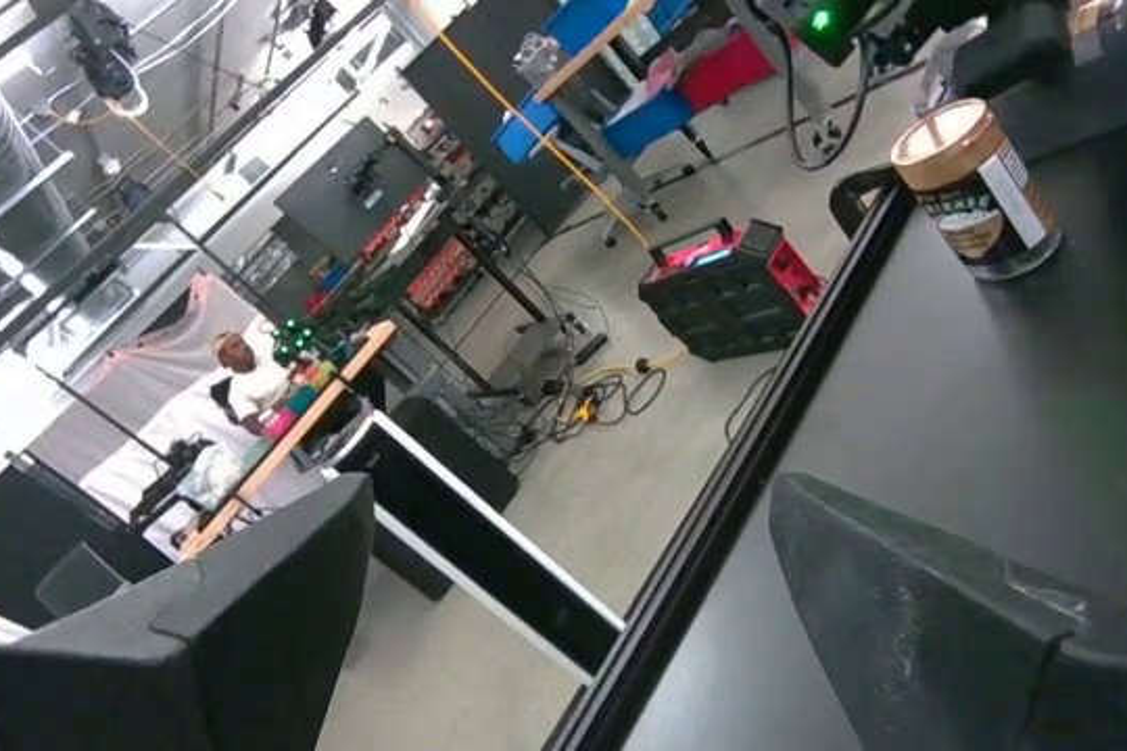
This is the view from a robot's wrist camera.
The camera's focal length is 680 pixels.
Along its longest axis, how long is the tan-topped jar in centimetres? 12.3 centimetres
distance the tan-topped jar seen at (958, 165) and the lid seen at (954, 124)
(Unit: centimetres) 2.8 centimetres
